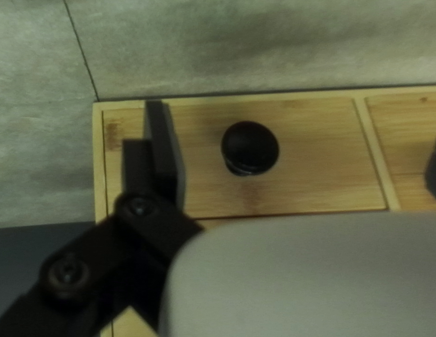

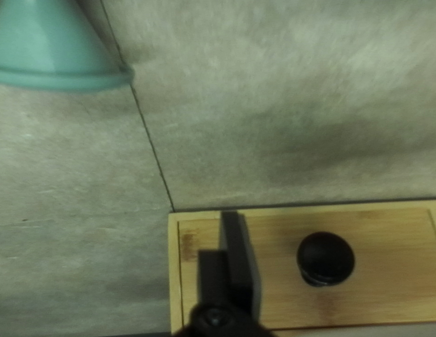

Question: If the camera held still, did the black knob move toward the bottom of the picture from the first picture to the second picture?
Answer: Yes

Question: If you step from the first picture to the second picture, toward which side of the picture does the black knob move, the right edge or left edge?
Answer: Right edge

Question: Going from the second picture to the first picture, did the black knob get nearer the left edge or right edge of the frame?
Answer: Left edge

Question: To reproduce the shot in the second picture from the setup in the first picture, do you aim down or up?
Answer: Up

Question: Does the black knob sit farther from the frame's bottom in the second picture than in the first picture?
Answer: No

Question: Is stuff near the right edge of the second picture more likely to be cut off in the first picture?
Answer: No

